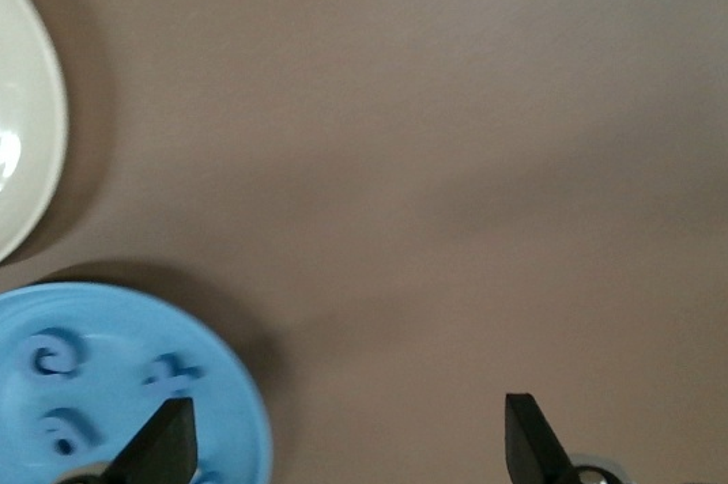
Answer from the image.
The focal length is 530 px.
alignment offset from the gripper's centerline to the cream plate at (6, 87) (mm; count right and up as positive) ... [-181, 111]
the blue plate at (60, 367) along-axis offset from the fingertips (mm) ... 125
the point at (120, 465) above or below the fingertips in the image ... below
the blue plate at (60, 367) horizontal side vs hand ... left
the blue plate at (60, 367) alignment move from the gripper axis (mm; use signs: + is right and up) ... [-169, -41]
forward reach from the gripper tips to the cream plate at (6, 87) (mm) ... 117
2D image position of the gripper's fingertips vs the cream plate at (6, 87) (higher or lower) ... lower
